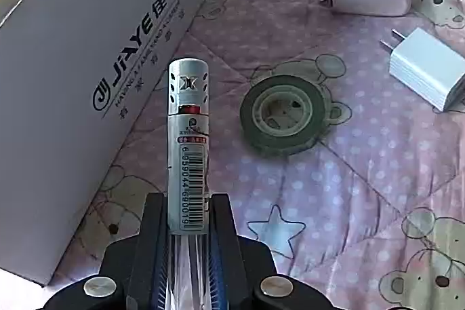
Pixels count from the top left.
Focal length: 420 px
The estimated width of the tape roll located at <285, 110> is 1.9 inches.
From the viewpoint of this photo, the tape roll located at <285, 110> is 9.0 inches away.
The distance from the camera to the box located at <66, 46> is 7.6 inches.
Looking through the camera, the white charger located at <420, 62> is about 8.0 inches away.
